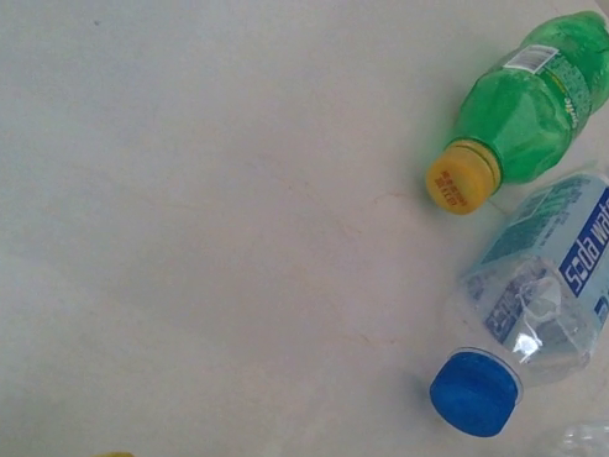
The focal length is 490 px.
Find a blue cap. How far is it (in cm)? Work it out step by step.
Location: (473, 392)
Edge pixels: (440, 371), (510, 413)
Apparent size = sqrt((510 - 440)^2 + (413 - 371)^2) = 82 px
Real size ≈ 3.0 cm
Distance from the camera = focal length * real size / apparent size = 490 * 3.0 / 82 = 17.9 cm
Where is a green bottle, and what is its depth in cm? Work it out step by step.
Location: (523, 111)
Edge pixels: (479, 79), (567, 147)
Apparent size = sqrt((567 - 479)^2 + (147 - 79)^2) = 111 px
Real size ≈ 5.5 cm
Distance from the camera = focal length * real size / apparent size = 490 * 5.5 / 111 = 24.3 cm
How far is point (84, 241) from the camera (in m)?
0.150
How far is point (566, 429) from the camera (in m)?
0.269
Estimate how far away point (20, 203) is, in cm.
14.2
